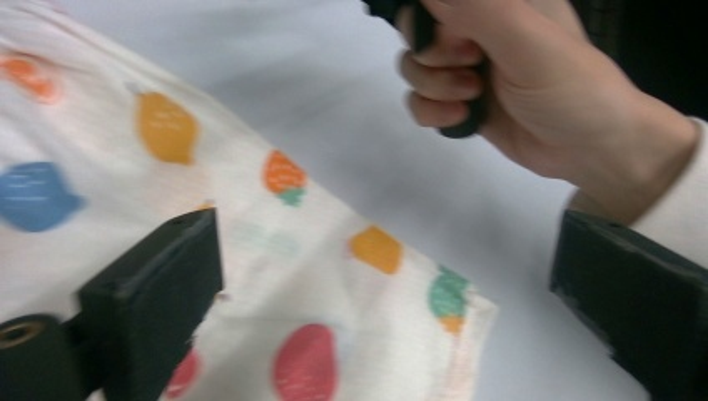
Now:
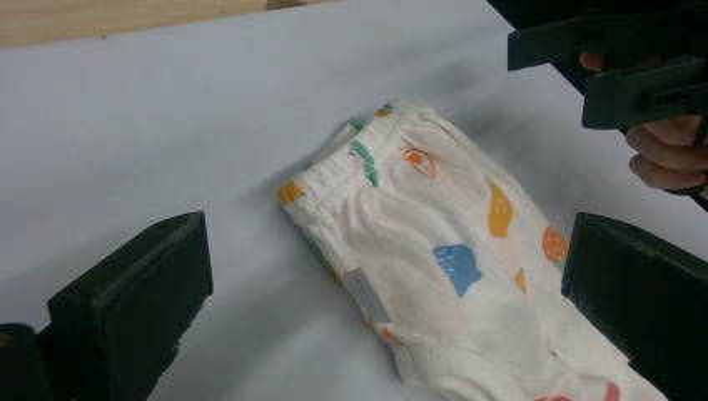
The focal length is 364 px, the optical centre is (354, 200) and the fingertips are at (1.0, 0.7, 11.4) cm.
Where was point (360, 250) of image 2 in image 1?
out of view
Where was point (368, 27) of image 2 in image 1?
out of view
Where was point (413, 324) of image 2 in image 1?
out of view
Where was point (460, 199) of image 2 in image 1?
[88, 113]
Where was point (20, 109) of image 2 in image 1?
out of view
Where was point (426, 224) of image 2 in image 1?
out of view
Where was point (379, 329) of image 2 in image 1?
out of view
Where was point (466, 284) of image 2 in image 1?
[62, 216]
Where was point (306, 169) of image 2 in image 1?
out of view
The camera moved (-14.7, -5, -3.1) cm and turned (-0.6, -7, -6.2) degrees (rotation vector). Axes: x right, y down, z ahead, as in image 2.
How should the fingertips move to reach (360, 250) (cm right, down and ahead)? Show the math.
In image 1: out of view, so can't triangulate
Estimated depth: about 16.0 cm
Right of the camera = (x - centre x) * depth / focal length = (360 - 354) * 16.0 / 364 = 0.3 cm
Down from the camera = (y - centre y) * depth / focal length = (250 - 200) * 16.0 / 364 = 2.2 cm
From the fingertips = (right, down, depth) - fingertips = (0.3, 2.2, 16.0) - (1.0, 0.7, 11.4) = (-0.7, 1.5, 4.6) cm
If I closed now, would that point be between the fingertips? no
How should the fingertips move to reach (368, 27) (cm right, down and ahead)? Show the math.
In image 1: out of view, so can't triangulate
Estimated depth: about 28.5 cm
Right of the camera: about 1.1 cm
Down from the camera: about -13.7 cm
From the fingertips = (right, down, depth) - fingertips = (1.1, -13.7, 28.5) - (1.0, 0.7, 11.4) = (0.1, -14.4, 17.1) cm
If I closed now, would that point be between the fingertips? no
